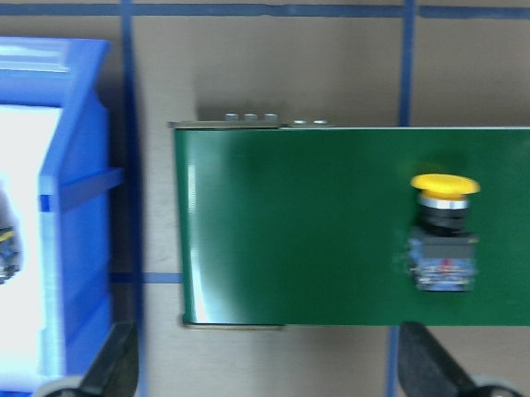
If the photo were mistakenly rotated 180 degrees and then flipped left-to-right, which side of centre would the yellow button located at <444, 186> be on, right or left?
Right.
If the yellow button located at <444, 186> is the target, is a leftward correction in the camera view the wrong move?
Yes.
